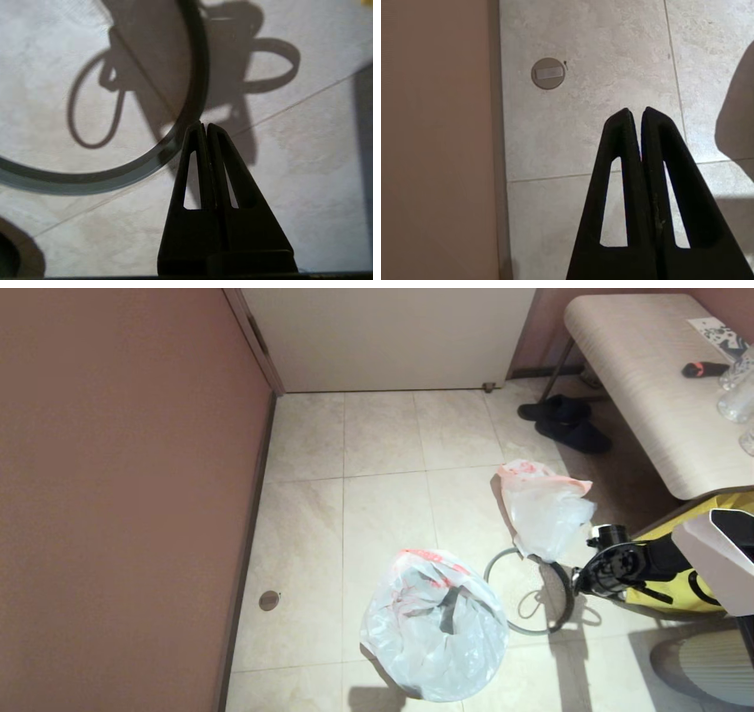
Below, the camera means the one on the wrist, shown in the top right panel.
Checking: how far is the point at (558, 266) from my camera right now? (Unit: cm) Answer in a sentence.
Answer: Its depth is about 65.2 centimeters.
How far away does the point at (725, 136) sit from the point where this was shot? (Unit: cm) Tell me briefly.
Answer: Close to 68.0 centimeters.
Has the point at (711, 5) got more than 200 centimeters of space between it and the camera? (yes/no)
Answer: No.
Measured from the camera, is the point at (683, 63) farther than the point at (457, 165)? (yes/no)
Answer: Yes.
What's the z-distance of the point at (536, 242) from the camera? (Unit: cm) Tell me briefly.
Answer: Depth: 65.8 centimeters.
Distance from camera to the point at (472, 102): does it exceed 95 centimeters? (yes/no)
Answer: No.
